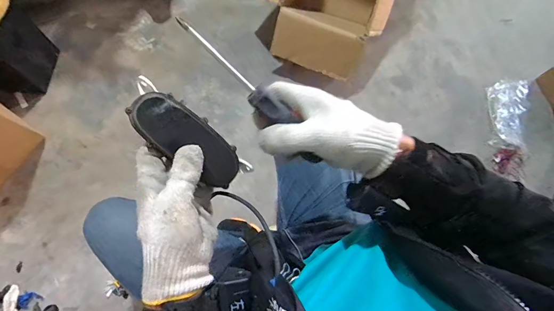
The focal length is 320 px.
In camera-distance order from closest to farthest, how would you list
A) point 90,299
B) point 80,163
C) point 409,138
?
1. point 409,138
2. point 90,299
3. point 80,163

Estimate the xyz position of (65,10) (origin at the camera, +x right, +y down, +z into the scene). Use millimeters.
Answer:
(-780, -533, 1188)

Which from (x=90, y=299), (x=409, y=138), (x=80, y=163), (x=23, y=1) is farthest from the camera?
(x=23, y=1)

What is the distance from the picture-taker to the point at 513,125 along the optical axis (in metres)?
1.081

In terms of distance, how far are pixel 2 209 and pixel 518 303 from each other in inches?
50.86

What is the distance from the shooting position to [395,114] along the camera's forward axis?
3.757 ft

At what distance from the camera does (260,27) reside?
1207 millimetres

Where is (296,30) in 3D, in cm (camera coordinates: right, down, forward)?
(6.5, -40.4, 104.2)

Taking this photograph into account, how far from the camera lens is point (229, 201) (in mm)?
1001

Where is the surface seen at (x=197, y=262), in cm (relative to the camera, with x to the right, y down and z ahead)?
(-7.8, 10.4, 31.5)

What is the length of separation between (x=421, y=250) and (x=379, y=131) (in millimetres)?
148

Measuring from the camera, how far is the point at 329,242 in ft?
1.415

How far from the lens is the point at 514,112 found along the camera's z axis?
1.084m

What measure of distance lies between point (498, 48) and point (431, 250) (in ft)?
4.518

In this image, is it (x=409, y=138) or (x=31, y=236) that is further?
(x=31, y=236)

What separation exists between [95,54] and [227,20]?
0.503m

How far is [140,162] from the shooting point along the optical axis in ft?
1.115

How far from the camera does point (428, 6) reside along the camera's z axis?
4.224 ft

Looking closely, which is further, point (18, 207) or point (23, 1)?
point (23, 1)

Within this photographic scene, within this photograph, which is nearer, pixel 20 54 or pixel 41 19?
pixel 20 54

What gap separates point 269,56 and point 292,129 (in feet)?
3.255

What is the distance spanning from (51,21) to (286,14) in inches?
33.86

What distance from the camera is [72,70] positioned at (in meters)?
1.156
